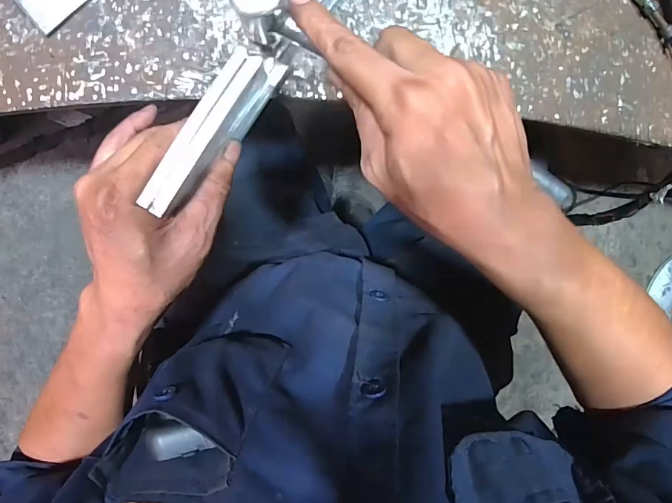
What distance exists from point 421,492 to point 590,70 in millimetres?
344

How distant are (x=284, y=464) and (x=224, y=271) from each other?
0.316 metres

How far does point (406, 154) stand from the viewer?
0.205 metres

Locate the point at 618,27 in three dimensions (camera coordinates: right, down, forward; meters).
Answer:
(0.265, -0.197, 0.319)

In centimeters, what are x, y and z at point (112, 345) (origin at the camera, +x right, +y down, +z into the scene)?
(-14.2, 6.2, 26.4)

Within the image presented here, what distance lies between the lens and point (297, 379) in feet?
0.956

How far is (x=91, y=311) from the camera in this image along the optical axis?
26.5 centimetres

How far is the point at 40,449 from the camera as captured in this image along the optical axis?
0.940ft

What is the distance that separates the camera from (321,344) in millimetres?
314

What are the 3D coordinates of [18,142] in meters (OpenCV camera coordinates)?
(-0.767, -0.271, 0.896)

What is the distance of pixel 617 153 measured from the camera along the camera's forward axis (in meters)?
1.023

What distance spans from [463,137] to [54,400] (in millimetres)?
331

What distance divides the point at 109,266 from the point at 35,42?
219 mm

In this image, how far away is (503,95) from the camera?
0.710 ft

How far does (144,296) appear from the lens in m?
0.251

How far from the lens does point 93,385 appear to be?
0.904 feet

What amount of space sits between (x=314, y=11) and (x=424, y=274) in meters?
0.345

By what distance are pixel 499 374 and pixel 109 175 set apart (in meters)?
0.511
